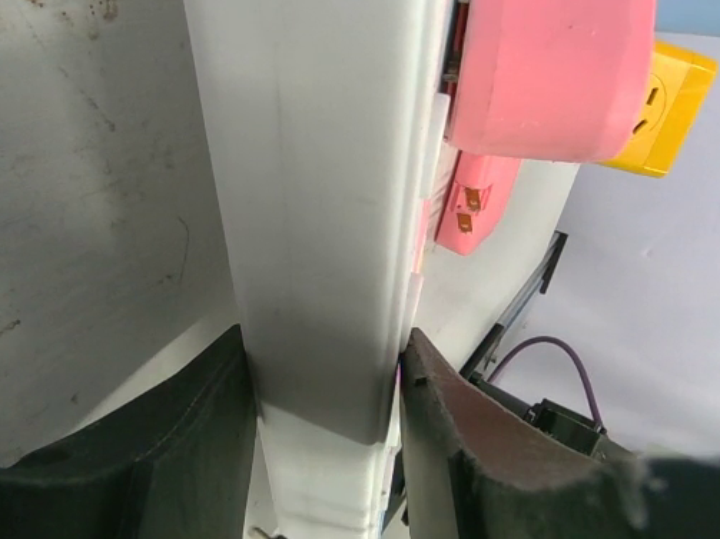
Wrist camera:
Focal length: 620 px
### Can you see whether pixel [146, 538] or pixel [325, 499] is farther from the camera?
pixel [325, 499]

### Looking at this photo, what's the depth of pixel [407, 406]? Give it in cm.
11.5

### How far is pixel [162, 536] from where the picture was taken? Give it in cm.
7.1

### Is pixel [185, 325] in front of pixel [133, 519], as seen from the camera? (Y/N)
N

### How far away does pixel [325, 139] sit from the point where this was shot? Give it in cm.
8.0

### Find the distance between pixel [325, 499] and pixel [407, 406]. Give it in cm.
6.5

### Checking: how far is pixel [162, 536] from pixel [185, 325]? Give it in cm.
8.3

